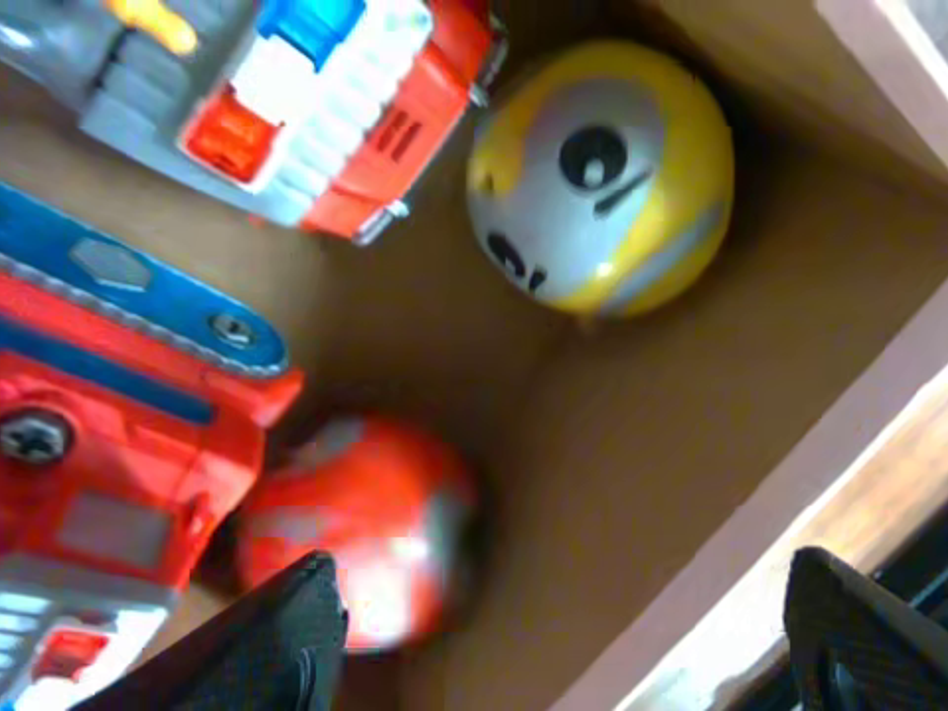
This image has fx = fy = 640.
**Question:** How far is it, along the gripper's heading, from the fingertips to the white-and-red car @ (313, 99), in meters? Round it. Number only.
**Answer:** 0.02

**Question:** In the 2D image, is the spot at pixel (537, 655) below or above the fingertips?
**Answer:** below

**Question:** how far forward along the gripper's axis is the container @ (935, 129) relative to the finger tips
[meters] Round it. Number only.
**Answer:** 0.02

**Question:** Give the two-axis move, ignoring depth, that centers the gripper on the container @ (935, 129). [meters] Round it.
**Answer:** 0.05 to the right; 0.06 up

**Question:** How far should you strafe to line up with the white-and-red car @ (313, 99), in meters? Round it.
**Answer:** 0.03 to the left

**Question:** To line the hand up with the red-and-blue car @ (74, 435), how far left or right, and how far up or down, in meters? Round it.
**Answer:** 0.09 to the left; 0.01 up

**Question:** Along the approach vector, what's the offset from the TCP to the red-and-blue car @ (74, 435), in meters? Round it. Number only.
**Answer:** 0.02

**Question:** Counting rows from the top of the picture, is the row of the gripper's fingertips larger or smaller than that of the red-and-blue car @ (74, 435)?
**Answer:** larger

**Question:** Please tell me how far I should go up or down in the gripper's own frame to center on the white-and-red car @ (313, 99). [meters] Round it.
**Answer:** 0.07 up

